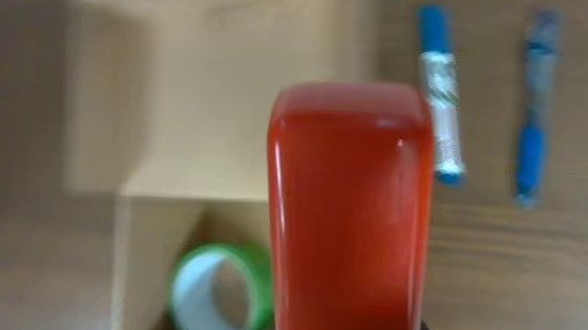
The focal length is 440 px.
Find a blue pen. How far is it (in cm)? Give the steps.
Pixel: (544, 34)
Endpoints: (523, 206), (546, 11)
Span in pixels = √((546 - 523)² + (206 - 11)²) = 196 px
True span ≈ 14.7 cm
Depth = focal length × true span / span in pixels = 440 × 14.7 / 196 = 33.0 cm
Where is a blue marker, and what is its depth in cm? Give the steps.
Pixel: (437, 56)
Endpoints: (431, 5), (449, 184)
Span in pixels = √((449 - 431)² + (184 - 5)²) = 180 px
True span ≈ 14.2 cm
Depth = focal length × true span / span in pixels = 440 × 14.2 / 180 = 34.7 cm
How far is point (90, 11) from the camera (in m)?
0.295
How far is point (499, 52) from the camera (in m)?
0.333
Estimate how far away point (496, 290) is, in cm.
32.7
